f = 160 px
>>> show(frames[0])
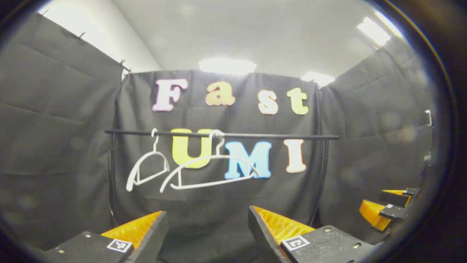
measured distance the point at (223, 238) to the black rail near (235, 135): 1051 millimeters
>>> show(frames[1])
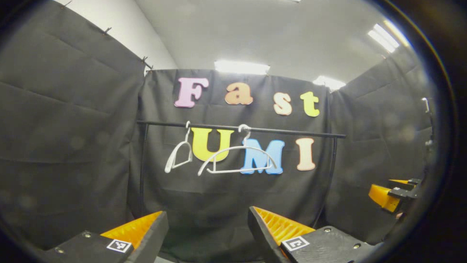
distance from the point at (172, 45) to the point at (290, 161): 2995 millimeters
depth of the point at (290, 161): 1276 millimeters
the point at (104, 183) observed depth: 753 millimeters
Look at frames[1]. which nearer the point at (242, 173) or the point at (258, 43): the point at (242, 173)
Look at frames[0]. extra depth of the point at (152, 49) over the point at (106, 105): 1347 millimeters
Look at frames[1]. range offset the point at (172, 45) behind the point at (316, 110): 1065 millimeters
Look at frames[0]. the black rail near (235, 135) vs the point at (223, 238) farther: the point at (223, 238)
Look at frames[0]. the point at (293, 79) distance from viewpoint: 1320 millimeters
